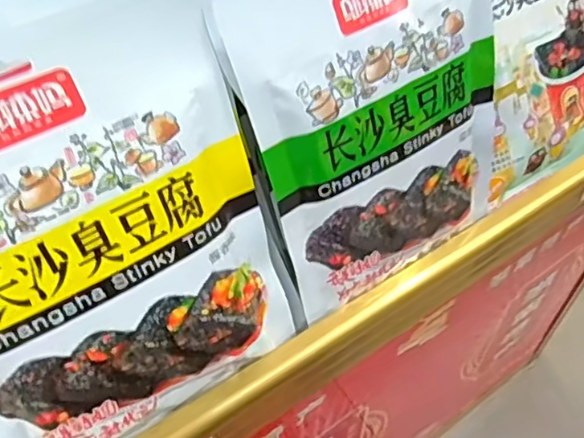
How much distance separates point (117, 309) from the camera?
0.33 metres

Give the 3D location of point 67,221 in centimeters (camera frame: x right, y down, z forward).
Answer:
(-10.8, 0.1, 29.1)

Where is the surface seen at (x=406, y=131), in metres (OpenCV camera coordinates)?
(0.074, -0.057, 0.372)

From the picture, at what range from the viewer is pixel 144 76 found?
28.8 cm

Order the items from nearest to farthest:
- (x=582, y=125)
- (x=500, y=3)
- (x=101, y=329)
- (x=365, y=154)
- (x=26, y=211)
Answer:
(x=26, y=211) → (x=101, y=329) → (x=365, y=154) → (x=500, y=3) → (x=582, y=125)

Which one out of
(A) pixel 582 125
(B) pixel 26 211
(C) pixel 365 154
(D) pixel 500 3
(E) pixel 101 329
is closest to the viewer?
(B) pixel 26 211

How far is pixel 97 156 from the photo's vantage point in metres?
0.29

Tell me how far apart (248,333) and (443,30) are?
231mm

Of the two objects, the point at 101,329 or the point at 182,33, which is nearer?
the point at 182,33

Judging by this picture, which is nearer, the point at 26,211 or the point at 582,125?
the point at 26,211

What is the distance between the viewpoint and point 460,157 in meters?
0.42

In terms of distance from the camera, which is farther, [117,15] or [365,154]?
[365,154]

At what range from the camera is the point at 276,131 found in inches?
12.88

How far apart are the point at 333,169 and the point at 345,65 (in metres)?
0.06

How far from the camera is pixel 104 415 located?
35.9 centimetres

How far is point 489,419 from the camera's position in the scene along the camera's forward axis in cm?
110.5

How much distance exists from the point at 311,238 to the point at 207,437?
15.2cm

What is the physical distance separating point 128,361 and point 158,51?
17.3cm

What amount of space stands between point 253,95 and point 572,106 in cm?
36.3

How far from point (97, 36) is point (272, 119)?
9.8 centimetres

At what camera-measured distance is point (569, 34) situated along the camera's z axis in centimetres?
50.2

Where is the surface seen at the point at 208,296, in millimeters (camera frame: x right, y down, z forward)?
(-49, 45, 355)

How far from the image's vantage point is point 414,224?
0.42 m
